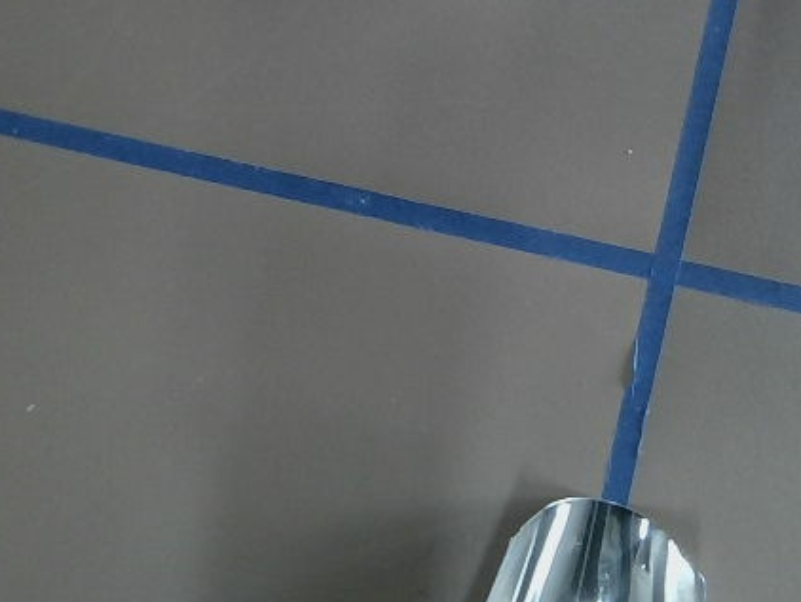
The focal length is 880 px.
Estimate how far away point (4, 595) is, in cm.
33.2
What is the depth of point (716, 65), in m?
0.340
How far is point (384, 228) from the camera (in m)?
0.339
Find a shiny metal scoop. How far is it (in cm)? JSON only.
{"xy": [598, 597], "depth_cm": 31.2}
